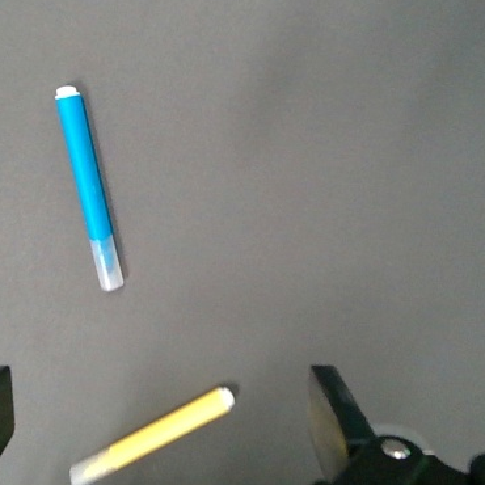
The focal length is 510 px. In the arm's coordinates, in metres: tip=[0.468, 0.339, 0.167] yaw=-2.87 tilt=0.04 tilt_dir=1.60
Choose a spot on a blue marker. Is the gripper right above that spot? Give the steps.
Blue marker: at (68, 98)
Going straight down, the gripper lands at: (168, 251)
Error right in the picture ≈ -0.058 m
Error up in the picture ≈ 0.101 m
Picture right, in the arm's axes = (cos(yaw), sin(yaw)) = (cos(-2.87), sin(-2.87)) = (-0.963, -0.268)
Picture up, in the arm's axes = (-sin(yaw), cos(yaw)) = (0.268, -0.963)
Move = error right × picture right + error up × picture up = -0.058 × (-0.963, -0.268) + 0.101 × (0.268, -0.963) = (0.083, -0.082) m
Goal = tip + move = (0.468, 0.339) + (0.083, -0.082) = (0.551, 0.257) m
Distance to move = √(0.083² + (-0.082)²) = 0.117 m
Lined up (within 0.02 m)? 0.117 ≥ 0.02, so no
